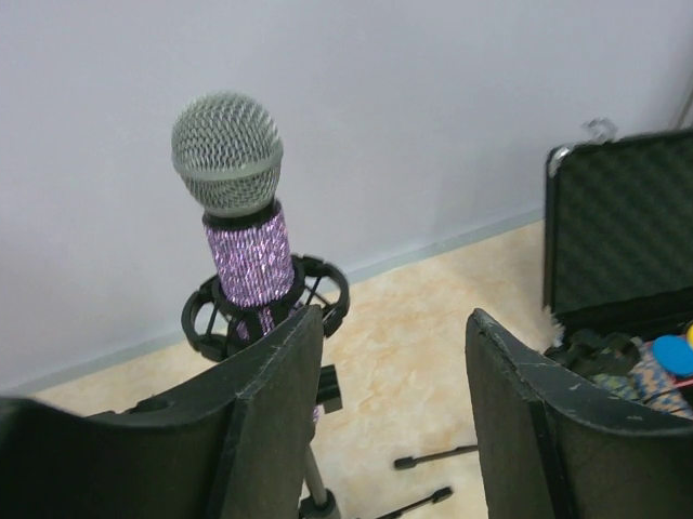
> i need the depth for the spot at pixel <493, 294>
617 mm
> i need the depth for the spot at pixel <450, 391>
527 mm
> i need the depth for the spot at pixel <182, 366>
589 mm
> i need the depth for the spot at pixel <525, 81>
572 mm
> i need the depth for the spot at pixel <487, 279>
636 mm
> i need the depth for the spot at pixel <1, 377>
597 mm
> does the spot at pixel <380, 188> sit further than 950 mm away from the lens
Yes or no?
No
> Estimate the real-world distance between the spot at pixel <380, 188> and the spot at pixel <487, 279>.
195 mm
